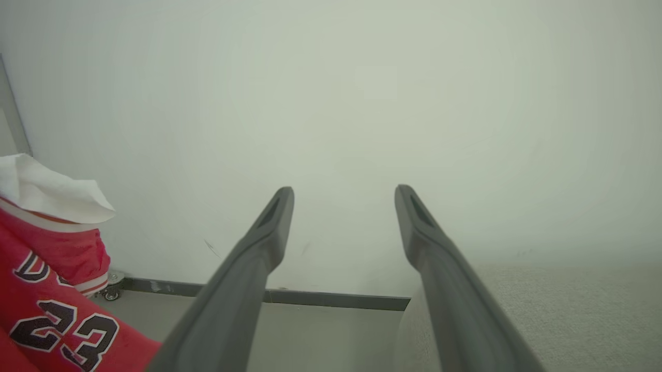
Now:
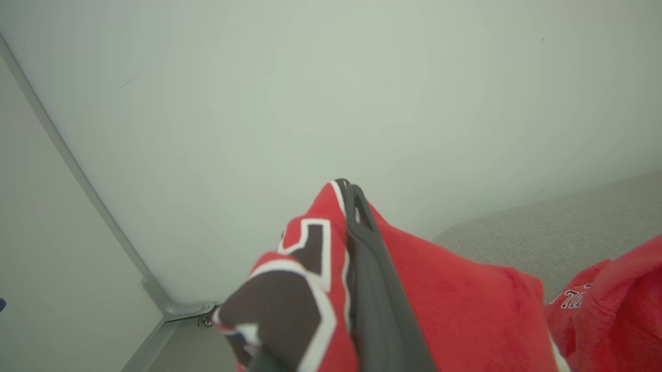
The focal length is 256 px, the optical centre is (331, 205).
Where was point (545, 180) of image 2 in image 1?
[534, 229]
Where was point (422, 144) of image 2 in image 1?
[432, 155]
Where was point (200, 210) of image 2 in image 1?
[137, 154]
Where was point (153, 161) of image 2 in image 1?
[88, 70]
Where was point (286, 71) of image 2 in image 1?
[306, 11]
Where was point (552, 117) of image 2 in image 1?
[565, 168]
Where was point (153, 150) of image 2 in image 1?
[92, 55]
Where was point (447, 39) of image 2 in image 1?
[500, 46]
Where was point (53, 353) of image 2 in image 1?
out of view
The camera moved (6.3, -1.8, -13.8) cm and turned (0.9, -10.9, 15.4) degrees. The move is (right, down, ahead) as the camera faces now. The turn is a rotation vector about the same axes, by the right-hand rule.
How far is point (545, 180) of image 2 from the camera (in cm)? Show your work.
In image 1: (534, 229)
Lens distortion: small
With the camera's turn undone = (534, 229) rotated by (-0.9, 10.9, -15.4) degrees = (628, 165)
Disparity in x = 628 - 545 = 83 px
Pixels from centre = 628 - 331 = 297 px
Depth = (focal length × move right - pixels from centre × move ahead) / disparity = (256 × 6.3 - 297 × (-13.8)) / 83 = (1612.8 - (-4098.6)) / 83 = 5711.4 / 83 = 68.8 cm
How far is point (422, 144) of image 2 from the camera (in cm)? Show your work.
In image 1: (432, 155)
Lens distortion: small
With the camera's turn undone = (432, 155) rotated by (-0.9, 10.9, -15.4) degrees = (474, 120)
Disparity in x = 474 - 422 = 52 px
Pixels from centre = 474 - 331 = 143 px
Depth = (focal length × move right - pixels from centre × move ahead) / disparity = (256 × 6.3 - 143 × (-13.8)) / 52 = (1612.8 - (-1973.4)) / 52 = 3586.2 / 52 = 69.0 cm
